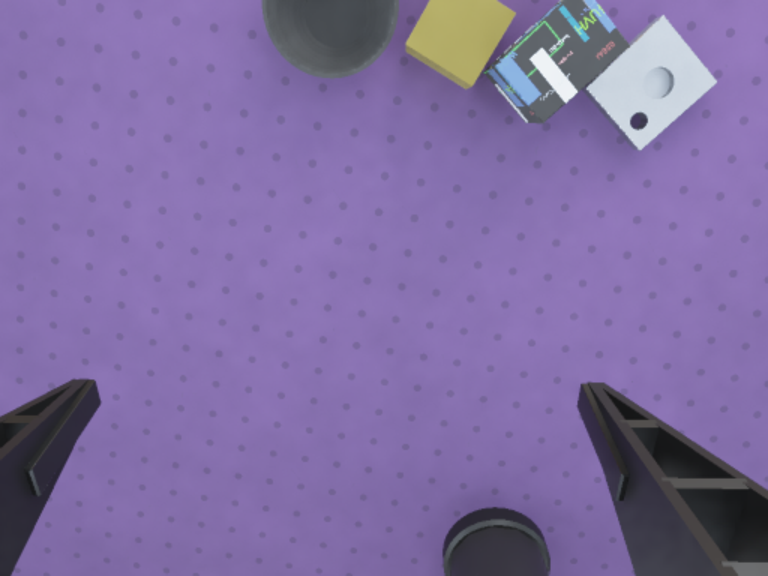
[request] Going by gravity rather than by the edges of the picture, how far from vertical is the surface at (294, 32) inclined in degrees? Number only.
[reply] 40
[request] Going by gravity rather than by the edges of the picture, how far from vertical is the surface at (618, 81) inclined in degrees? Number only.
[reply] 90
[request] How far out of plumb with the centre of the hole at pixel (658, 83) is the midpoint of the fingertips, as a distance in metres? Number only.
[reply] 0.194
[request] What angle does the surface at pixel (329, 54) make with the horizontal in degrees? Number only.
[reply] 46
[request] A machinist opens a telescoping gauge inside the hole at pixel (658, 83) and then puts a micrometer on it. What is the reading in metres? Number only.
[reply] 0.021
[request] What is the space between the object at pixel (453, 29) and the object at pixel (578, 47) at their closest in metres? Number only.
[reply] 0.004
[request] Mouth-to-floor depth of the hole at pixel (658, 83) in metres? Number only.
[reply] 0.007
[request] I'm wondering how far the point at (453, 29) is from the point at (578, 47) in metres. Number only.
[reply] 0.076
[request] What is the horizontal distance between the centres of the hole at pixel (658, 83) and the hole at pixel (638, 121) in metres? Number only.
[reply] 0.027
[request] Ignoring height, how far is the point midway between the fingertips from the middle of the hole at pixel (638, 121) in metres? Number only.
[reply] 0.177
